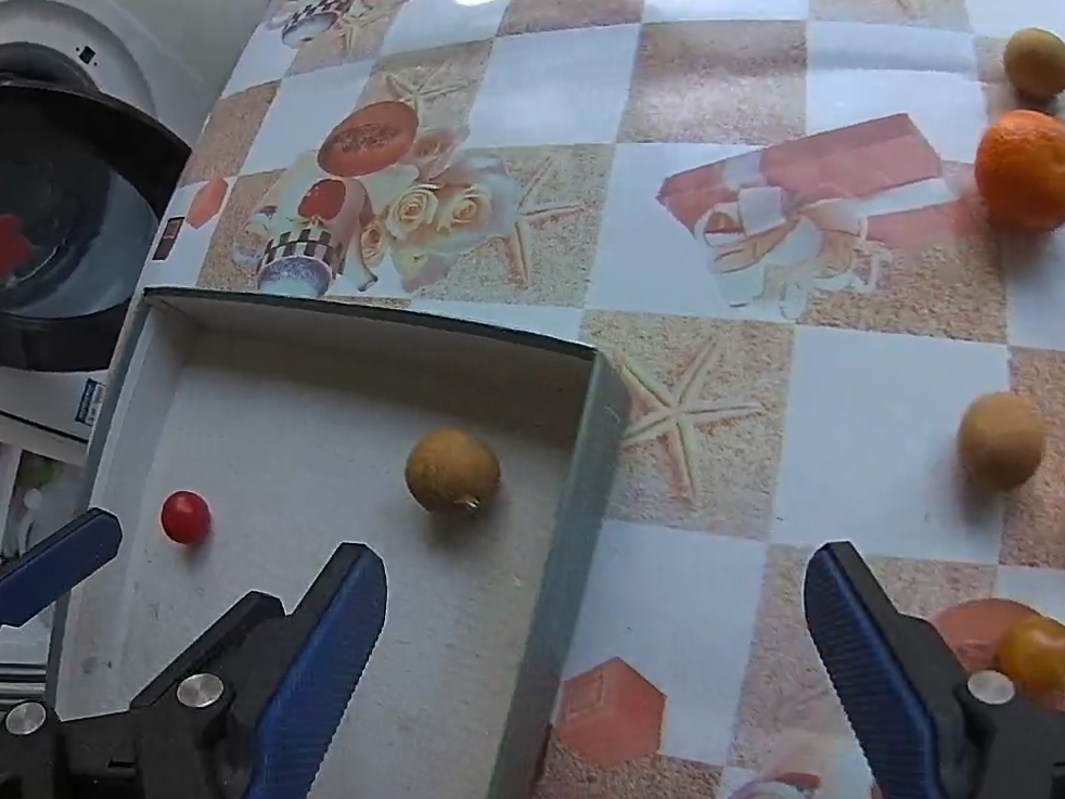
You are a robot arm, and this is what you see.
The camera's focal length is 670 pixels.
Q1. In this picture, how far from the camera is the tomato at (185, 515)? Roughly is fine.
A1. 21 cm.

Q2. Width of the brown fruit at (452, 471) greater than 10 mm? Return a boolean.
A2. True

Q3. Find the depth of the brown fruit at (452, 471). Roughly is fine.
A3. 18 cm.

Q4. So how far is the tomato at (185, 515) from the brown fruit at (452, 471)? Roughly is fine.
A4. 12 cm.

